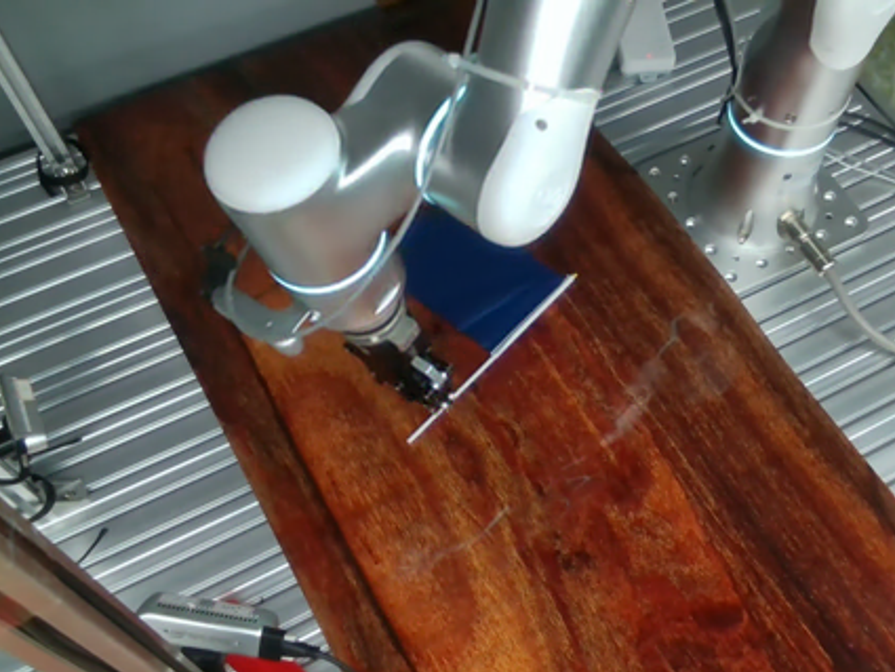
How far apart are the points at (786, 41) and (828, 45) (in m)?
0.05
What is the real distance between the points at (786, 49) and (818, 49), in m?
0.04
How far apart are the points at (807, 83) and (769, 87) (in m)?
0.04
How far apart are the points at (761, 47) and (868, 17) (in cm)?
12.0
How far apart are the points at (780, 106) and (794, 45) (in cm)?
7.8
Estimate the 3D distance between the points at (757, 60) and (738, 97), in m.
0.07
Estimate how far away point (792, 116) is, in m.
1.03
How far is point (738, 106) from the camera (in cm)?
107.7
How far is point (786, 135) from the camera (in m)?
1.05
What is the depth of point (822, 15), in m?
0.90
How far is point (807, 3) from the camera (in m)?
0.90
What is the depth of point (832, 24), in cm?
89.9
